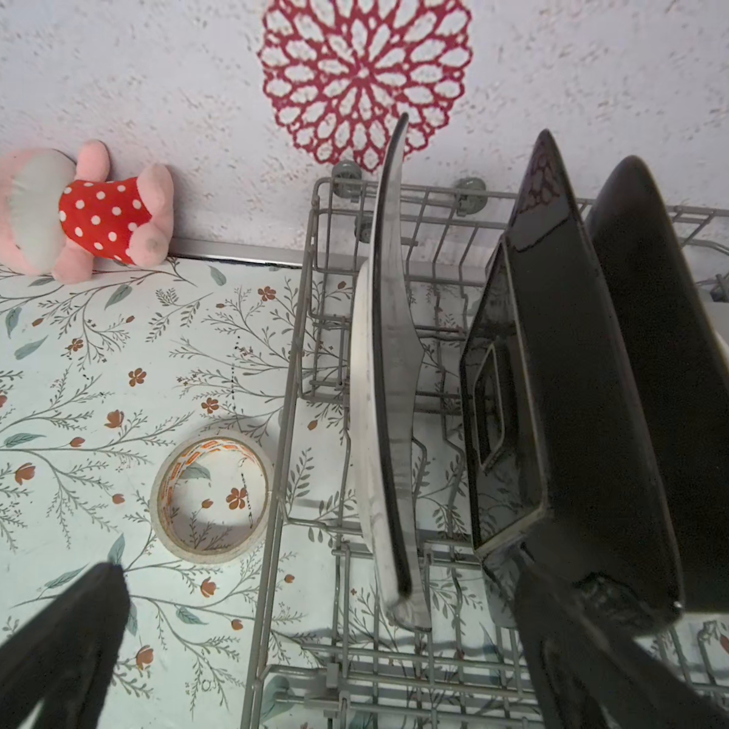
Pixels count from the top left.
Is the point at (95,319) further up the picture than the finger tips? Yes.
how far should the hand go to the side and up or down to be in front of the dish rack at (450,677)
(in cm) Right: 8.9 cm, down: 22.0 cm.
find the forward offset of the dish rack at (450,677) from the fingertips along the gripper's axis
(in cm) 9.2 cm.
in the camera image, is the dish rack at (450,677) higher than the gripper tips No.
